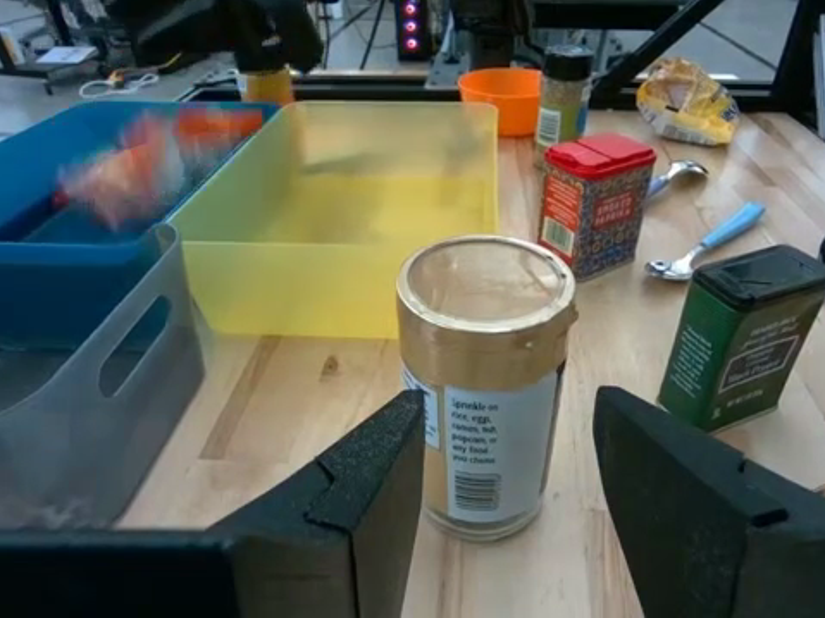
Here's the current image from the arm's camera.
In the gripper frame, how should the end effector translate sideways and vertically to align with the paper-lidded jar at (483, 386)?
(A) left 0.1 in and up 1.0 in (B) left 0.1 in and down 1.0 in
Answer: B
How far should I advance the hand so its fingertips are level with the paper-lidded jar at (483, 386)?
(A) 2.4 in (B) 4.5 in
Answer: A
